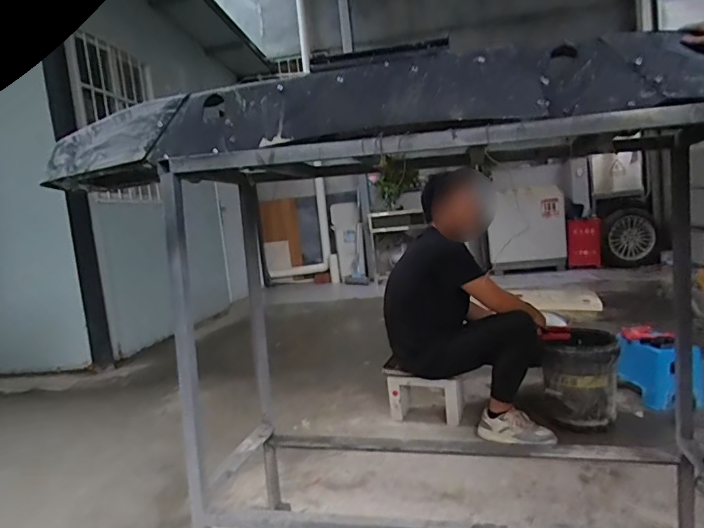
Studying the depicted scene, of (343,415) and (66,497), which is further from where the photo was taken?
(343,415)

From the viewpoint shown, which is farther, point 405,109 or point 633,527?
point 633,527

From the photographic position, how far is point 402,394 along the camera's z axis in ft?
6.567

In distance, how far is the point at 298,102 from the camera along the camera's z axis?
3.521ft

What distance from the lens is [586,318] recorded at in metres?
2.626

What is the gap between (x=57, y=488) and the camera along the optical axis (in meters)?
1.721

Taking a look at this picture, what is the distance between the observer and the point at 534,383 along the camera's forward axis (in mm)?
2209

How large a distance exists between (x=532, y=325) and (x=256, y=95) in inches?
49.61

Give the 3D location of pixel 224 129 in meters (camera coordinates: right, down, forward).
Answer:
(-0.289, -0.304, 1.116)

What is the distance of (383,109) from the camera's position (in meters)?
1.061

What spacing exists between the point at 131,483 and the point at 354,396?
3.204 ft

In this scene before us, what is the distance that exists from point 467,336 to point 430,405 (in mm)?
405

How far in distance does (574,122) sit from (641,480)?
1.170 meters

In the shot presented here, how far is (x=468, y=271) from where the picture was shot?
1742 millimetres

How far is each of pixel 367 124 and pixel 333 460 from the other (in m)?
1.238

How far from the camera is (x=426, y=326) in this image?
1851 millimetres

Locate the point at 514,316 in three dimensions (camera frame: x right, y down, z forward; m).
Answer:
(0.587, 0.190, 1.759)

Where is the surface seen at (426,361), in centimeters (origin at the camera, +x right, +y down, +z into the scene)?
(28.8, 37.5, 189.1)

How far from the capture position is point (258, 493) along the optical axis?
160.6 cm

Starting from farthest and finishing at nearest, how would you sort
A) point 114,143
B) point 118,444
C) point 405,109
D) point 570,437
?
point 118,444 → point 570,437 → point 114,143 → point 405,109

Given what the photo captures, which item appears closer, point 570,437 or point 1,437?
point 570,437

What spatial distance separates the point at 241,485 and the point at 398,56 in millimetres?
1395

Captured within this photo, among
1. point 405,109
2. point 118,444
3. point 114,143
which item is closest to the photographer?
point 405,109
